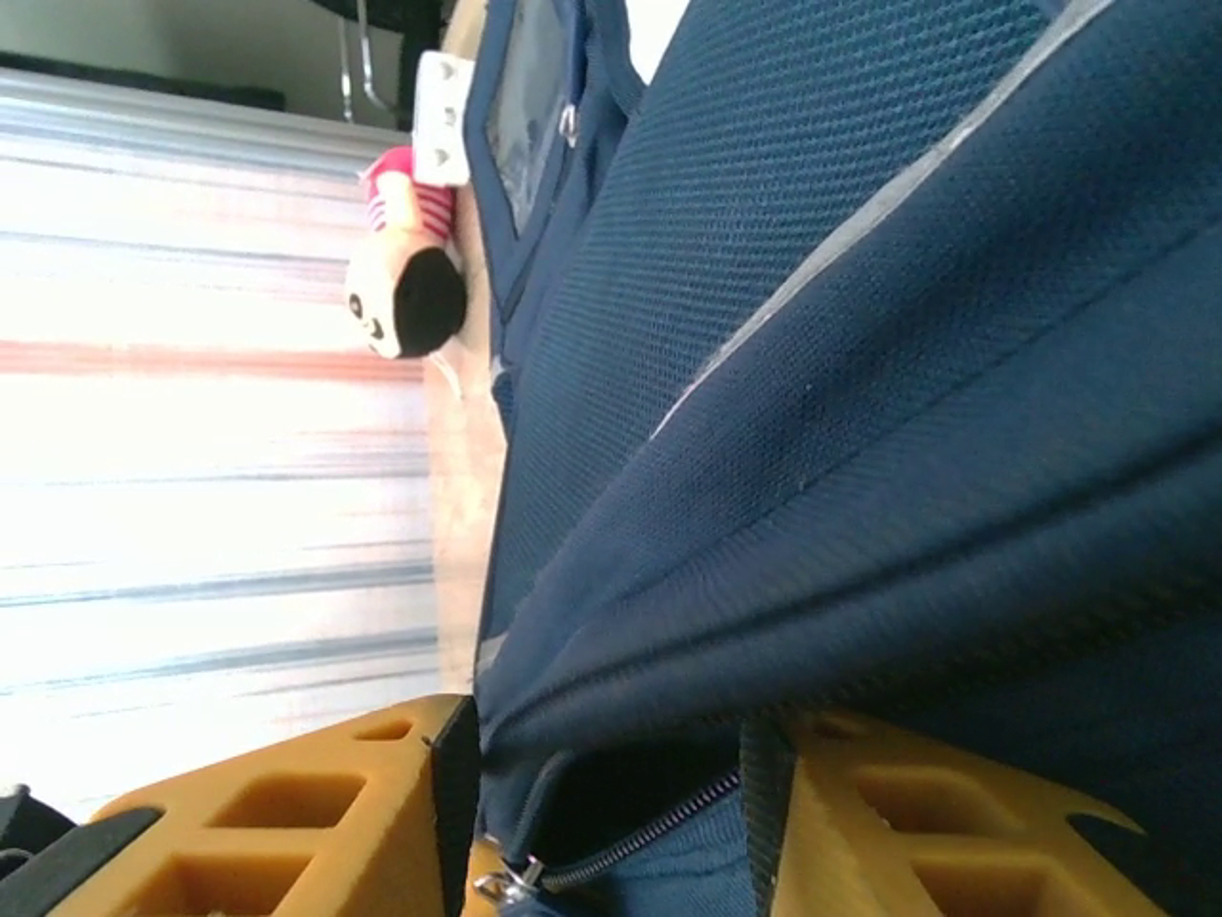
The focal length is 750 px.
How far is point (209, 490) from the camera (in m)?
0.736
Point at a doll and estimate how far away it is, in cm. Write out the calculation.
Location: (405, 287)
Opposite edges: (352, 260), (458, 272)
Size in pixels = sqrt((458 - 352)**2 + (272 - 260)**2) = 107 px
True size ~ 8.2 cm
Depth = focal length * true size / size in pixels = 750 * 8.2 / 107 = 57.5 cm
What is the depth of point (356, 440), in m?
0.799
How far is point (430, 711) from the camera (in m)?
0.083
